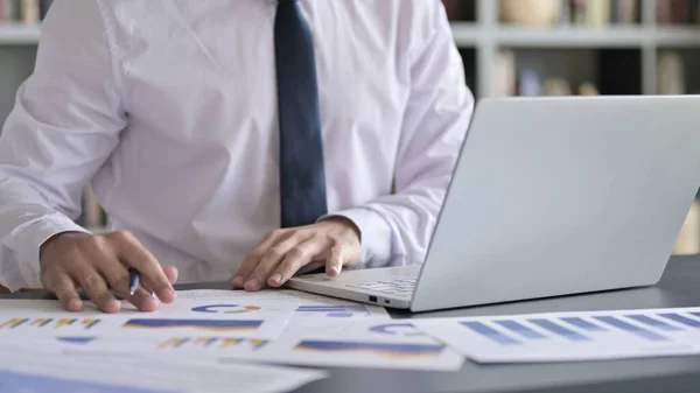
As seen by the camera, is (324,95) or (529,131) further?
(324,95)

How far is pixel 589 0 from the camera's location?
333cm

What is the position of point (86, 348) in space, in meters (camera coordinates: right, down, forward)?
(-0.21, 0.12, 0.75)

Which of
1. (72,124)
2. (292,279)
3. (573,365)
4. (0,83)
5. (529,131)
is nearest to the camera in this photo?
(573,365)

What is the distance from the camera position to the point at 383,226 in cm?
136

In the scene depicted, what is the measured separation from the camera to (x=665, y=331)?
31.4 inches

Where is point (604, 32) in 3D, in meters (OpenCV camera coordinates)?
(0.89, -0.57, 3.31)

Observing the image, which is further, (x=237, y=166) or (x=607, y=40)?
(x=607, y=40)

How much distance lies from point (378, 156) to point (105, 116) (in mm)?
437

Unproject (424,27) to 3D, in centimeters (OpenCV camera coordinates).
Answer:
(13, -29, 161)

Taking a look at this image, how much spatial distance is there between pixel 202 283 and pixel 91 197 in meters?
1.89

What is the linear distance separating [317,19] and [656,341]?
35.9 inches

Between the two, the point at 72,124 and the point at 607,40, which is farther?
the point at 607,40

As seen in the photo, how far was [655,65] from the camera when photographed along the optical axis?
11.3 feet

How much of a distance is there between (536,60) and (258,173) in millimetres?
2358

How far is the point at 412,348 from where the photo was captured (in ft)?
2.43

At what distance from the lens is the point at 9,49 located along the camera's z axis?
304 cm

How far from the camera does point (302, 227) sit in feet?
3.97

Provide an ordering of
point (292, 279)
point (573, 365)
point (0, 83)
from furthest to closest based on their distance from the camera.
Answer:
point (0, 83)
point (292, 279)
point (573, 365)

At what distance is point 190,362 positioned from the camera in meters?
0.70

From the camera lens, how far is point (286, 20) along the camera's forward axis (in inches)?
57.1

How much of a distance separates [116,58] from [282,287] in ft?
1.66

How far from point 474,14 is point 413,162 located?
179 cm
